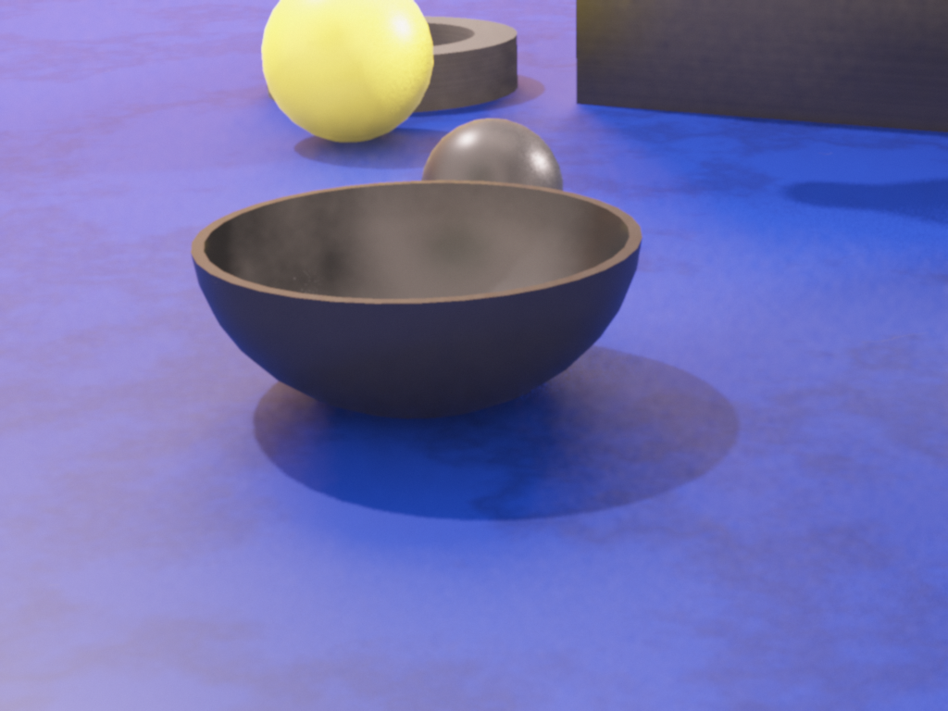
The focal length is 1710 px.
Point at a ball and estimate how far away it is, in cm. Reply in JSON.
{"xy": [347, 65], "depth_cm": 63.8}
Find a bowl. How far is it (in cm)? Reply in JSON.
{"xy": [417, 261], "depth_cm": 45.5}
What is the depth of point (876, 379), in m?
0.416
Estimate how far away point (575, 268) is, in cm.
43.5
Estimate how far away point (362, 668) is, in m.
0.291
